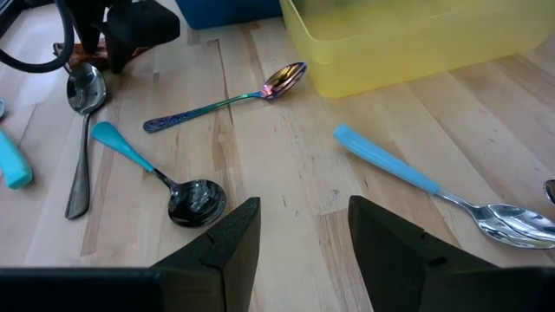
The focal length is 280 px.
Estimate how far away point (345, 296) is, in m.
0.171
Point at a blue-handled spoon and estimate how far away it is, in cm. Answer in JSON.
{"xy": [197, 198], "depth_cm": 20.7}
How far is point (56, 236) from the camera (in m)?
0.222
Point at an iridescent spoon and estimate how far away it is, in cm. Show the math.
Position in the image: (280, 82)
Edges: (153, 132), (305, 72)
Span in the image = √((305 - 153)² + (132 - 72)²) = 163 px
Actual span ≈ 16.2 cm
Distance = focal length · actual span / span in the image = 280 · 16.2 / 163 = 27.8 cm
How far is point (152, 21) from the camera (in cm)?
27.5
